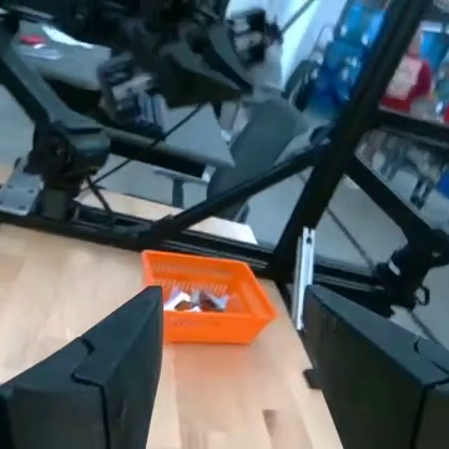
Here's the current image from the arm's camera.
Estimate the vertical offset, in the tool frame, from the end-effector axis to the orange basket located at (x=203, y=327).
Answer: down 20.8 cm
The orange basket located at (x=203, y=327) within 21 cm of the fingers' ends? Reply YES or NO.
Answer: NO
